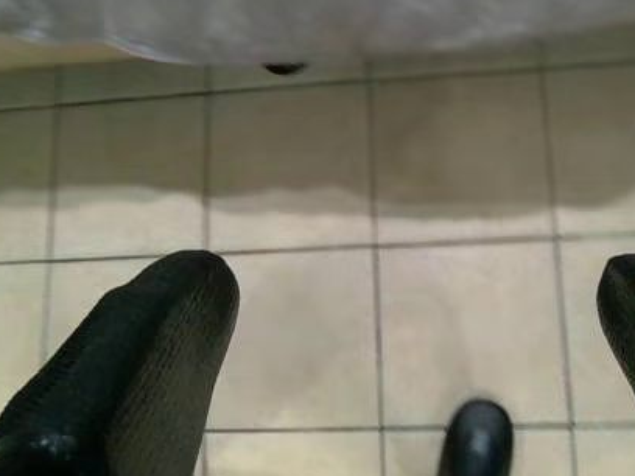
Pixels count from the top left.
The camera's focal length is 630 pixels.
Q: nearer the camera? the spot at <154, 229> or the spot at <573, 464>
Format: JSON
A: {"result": "spot at <573, 464>"}
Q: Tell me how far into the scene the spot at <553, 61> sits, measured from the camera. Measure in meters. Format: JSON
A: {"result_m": 0.646}
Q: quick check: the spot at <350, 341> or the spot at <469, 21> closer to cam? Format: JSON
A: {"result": "spot at <469, 21>"}
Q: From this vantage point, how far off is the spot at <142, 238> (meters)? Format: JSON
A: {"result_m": 0.739}
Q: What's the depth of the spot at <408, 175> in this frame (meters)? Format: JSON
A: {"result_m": 0.675}
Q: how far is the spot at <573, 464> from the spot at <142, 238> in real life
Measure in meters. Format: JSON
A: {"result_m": 0.522}
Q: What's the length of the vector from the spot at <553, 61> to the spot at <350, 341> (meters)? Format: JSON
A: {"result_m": 0.369}
